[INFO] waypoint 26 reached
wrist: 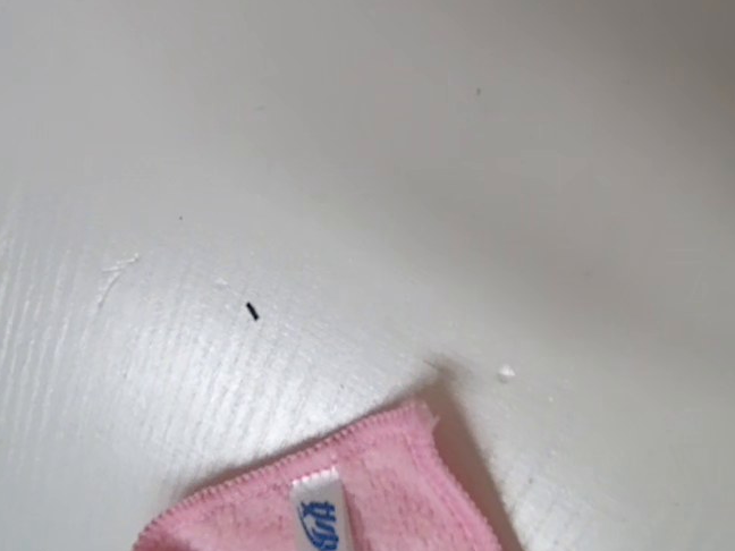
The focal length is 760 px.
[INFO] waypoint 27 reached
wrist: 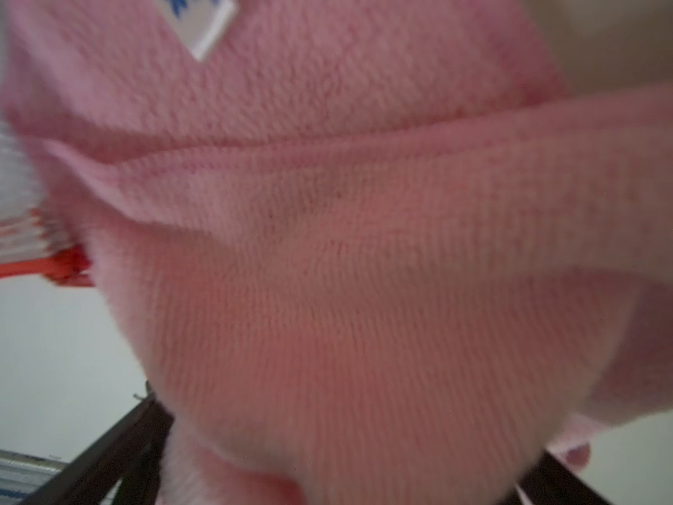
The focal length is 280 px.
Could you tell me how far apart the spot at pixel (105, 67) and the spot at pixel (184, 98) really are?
0.014 meters
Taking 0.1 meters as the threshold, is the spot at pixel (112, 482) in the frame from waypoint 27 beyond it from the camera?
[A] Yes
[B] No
B
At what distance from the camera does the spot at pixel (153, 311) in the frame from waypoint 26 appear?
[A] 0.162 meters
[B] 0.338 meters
A
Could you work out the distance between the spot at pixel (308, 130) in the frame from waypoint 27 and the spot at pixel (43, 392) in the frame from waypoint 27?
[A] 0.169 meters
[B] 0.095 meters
A
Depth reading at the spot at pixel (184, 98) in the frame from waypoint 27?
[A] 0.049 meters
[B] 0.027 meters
A
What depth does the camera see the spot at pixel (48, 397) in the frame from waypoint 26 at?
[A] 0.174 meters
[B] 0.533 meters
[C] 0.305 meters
A
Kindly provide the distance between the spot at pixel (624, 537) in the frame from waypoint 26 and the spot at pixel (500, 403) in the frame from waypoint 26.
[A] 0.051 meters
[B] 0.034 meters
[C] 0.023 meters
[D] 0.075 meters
B
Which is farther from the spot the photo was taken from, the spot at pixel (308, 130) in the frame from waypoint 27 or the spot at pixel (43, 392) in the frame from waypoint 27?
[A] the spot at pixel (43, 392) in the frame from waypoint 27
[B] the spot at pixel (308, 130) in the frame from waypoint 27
A
